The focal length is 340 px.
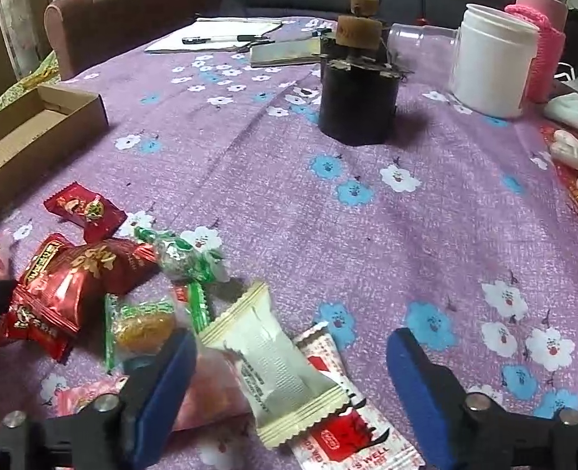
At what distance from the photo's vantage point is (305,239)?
0.186 meters

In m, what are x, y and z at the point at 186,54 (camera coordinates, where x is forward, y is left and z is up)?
(0.459, 0.160, 0.281)

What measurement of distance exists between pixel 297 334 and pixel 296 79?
0.295 metres

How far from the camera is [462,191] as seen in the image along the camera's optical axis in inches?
8.05

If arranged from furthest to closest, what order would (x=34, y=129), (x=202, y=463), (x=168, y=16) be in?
(x=168, y=16) > (x=34, y=129) > (x=202, y=463)

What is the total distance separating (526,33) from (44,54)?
3.637 m

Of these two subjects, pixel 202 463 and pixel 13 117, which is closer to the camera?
pixel 202 463

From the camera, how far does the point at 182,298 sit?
15.7 cm

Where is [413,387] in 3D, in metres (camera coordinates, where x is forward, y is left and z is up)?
(0.086, -0.035, -0.043)

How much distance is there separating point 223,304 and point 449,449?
12.3cm

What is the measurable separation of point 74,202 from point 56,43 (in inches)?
54.61

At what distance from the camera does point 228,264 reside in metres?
0.178

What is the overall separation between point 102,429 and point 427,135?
0.269 m

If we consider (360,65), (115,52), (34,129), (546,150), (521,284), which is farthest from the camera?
(115,52)

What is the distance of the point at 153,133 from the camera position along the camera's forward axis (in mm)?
278

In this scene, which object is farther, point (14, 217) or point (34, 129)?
point (34, 129)

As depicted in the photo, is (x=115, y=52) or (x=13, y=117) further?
(x=115, y=52)

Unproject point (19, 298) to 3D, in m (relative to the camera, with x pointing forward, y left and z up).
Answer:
(0.136, 0.142, -0.032)

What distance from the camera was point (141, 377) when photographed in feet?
0.261

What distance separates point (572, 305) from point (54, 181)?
15.07 inches

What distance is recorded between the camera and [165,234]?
0.188 meters

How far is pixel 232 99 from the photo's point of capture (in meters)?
0.311

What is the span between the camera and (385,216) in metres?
0.194
